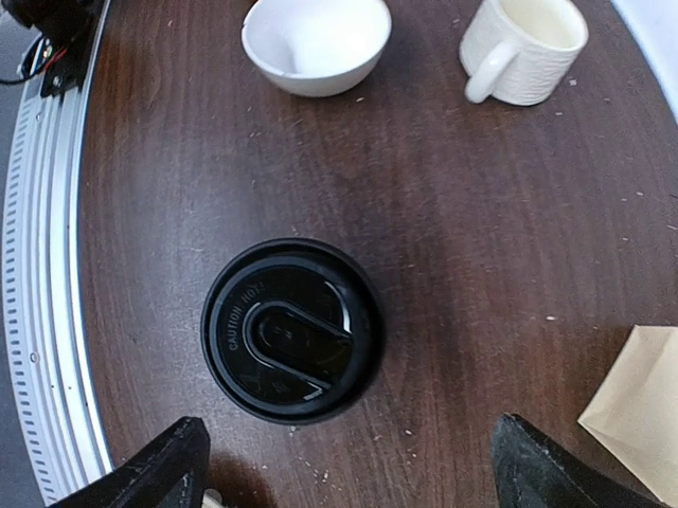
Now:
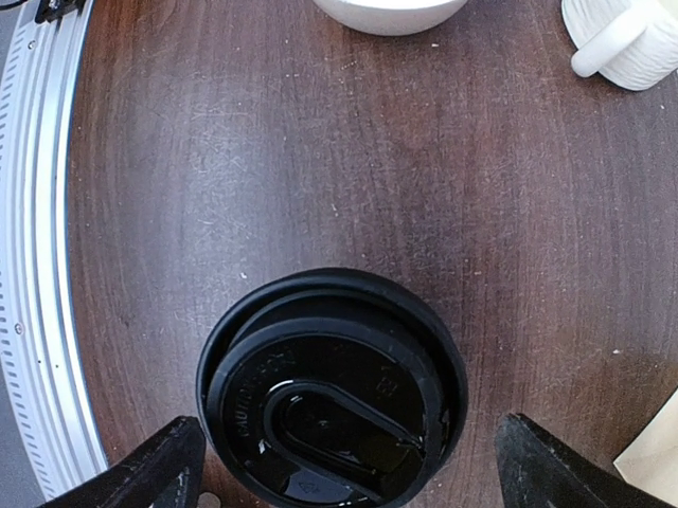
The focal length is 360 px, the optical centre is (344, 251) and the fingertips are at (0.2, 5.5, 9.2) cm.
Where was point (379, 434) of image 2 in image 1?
[325, 338]
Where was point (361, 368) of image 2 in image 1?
[305, 288]
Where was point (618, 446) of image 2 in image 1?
[576, 404]
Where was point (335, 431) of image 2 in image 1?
[295, 340]
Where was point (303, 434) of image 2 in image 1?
[274, 341]
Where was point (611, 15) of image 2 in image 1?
[490, 49]
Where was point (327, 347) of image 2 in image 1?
[283, 276]
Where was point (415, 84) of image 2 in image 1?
[347, 130]
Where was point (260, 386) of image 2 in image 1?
[243, 310]
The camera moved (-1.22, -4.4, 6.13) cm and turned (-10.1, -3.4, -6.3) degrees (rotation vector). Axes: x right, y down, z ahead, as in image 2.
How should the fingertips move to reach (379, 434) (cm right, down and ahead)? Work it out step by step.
Same point in image 1: (325, 338)
Lens distortion: too large to triangulate
Depth by eye ≈ 9.3 cm
Right of the camera ≈ 1.0 cm
Down from the camera ≈ 5.2 cm
From the fingertips = (right, down, depth) - fingertips = (1.0, 5.2, 9.3) - (0.2, 5.5, 9.2) = (0.8, -0.3, 0.1) cm
Is that point where the fingertips would close? yes
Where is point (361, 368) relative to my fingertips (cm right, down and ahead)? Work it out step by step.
Same point in image 1: (305, 288)
Lens distortion: small
With the camera's turn undone = (305, 288) rotated by (10.1, 3.4, 6.3) degrees = (326, 221)
Shift in y = 221 - 368 = -147 px
Pixels from centre = 221 - 251 = -30 px
Depth = (focal length × move down - pixels from centre × move ahead) / shift = (360 × (-4.4) - (-30) × 6.13) / (-147) = (-1584 - (-183.9)) / (-147) = -1400.1 / (-147) = 9.5 cm
Right of the camera = (x - centre x) × depth / focal length = (361 - 344) × 9.5 / 360 = 0.4 cm
Down from the camera = (y - centre y) × depth / focal length = (368 - 251) × 9.5 / 360 = 3.1 cm
From the fingertips = (right, down, depth) - fingertips = (0.4, 3.1, 9.5) - (0.2, 5.5, 9.2) = (0.2, -2.4, 0.3) cm
Is that point where the fingertips would close? no
